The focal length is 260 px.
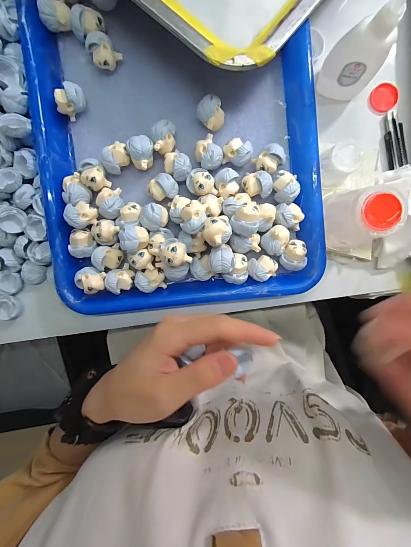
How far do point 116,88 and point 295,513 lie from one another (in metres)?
0.358

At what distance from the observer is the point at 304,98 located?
21.9 cm

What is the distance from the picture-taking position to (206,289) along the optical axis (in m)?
0.252

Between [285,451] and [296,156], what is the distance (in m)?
0.244

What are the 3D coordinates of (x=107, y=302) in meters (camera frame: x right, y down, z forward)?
(-0.093, 0.026, 0.250)

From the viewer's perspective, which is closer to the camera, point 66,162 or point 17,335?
point 66,162

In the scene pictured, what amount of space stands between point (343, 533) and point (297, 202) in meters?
0.233

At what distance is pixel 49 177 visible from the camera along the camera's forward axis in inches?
9.05

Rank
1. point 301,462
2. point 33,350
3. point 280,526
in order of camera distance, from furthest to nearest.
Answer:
1. point 33,350
2. point 301,462
3. point 280,526

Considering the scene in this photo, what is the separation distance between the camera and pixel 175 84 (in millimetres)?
241

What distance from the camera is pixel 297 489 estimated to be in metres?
0.169

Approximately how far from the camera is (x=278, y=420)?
0.213 m

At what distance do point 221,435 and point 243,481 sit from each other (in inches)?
1.51

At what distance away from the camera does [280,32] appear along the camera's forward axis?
0.186 m

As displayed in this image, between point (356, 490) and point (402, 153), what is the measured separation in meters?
0.281

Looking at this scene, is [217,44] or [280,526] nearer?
[280,526]

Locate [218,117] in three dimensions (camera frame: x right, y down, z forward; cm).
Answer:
(1.2, -14.2, 22.8)

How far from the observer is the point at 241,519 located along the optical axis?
15.7 cm

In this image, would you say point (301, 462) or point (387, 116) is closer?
point (301, 462)

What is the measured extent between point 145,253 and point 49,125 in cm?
14.8

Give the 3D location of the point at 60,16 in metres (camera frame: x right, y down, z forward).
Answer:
(-0.125, -0.223, 0.215)

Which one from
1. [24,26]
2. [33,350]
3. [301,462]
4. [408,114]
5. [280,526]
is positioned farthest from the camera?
[33,350]

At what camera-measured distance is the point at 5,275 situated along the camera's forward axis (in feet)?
0.849
